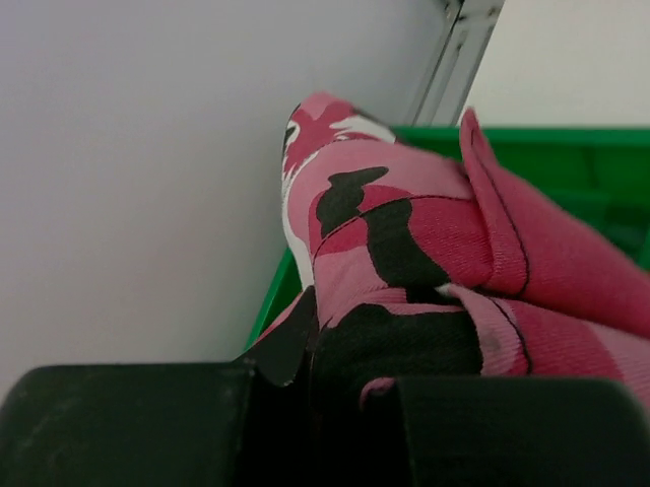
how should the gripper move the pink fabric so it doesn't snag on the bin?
lift clear before moving sideways
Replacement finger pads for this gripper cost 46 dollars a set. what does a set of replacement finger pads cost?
A set costs 46 dollars.
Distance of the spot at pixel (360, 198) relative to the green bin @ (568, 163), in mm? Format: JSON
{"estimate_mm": 183}
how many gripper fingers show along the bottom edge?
There are two gripper fingers.
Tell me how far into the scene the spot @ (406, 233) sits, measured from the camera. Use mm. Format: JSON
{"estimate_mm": 94}
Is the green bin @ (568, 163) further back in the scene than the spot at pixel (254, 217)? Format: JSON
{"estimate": false}
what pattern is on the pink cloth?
It has a camouflage pattern.
